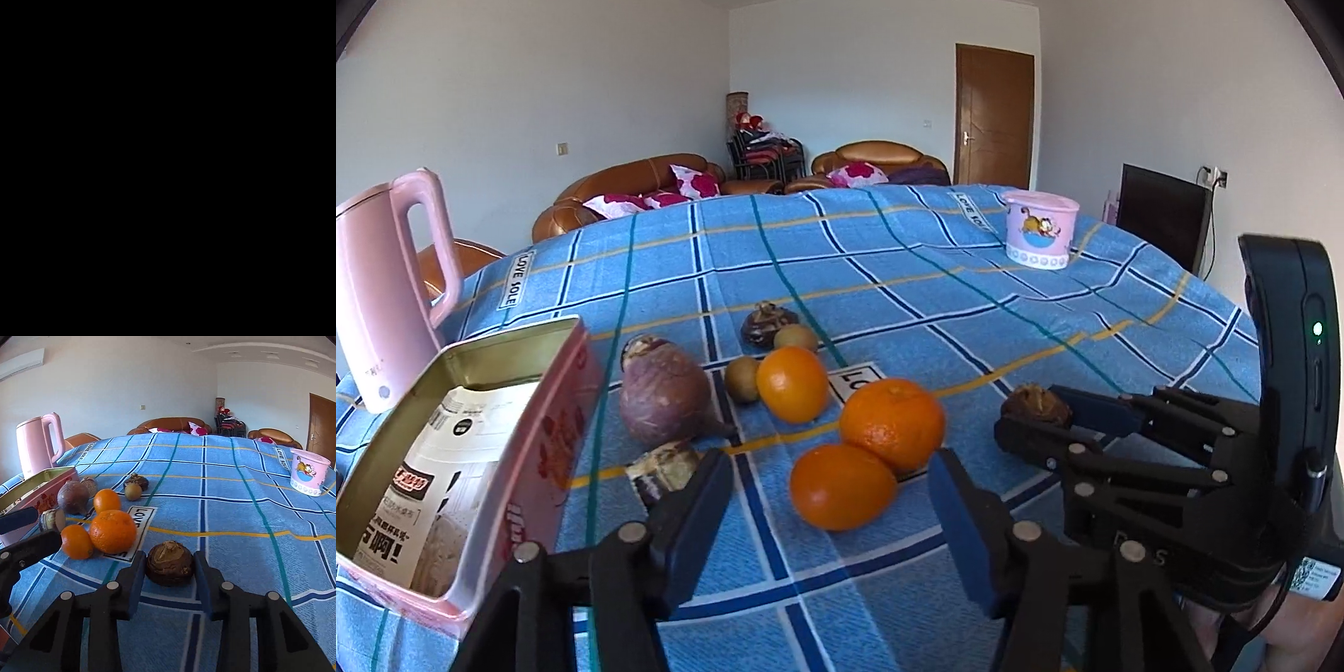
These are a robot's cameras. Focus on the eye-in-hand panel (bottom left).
Edge to edge, the brown fruit at <170, 563> spans 3.2 centimeters.
The distance from the camera to the brown fruit at <170, 563> is 10.3 centimeters.
